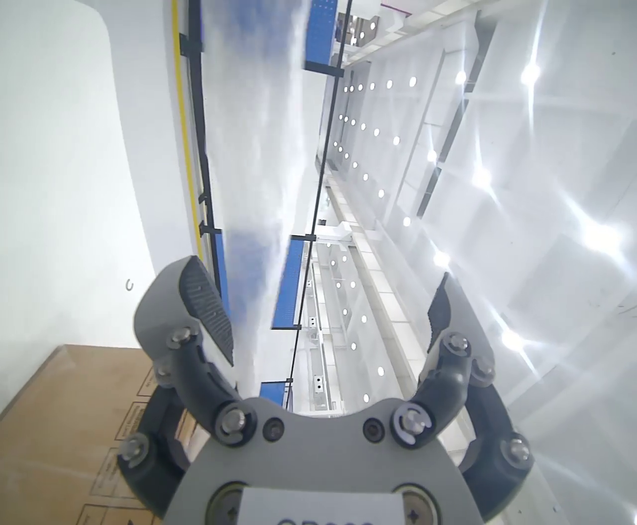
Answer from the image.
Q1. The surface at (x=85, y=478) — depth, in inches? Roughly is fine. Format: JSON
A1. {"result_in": 6}

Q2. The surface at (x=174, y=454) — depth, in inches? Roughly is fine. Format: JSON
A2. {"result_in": 3}

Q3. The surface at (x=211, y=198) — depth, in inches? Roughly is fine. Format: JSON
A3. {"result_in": 88}

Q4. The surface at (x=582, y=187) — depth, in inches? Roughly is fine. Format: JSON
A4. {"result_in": 131}

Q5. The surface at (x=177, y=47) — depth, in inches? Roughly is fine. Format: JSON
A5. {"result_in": 60}

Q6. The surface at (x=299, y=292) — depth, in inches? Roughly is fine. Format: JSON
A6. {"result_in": 117}

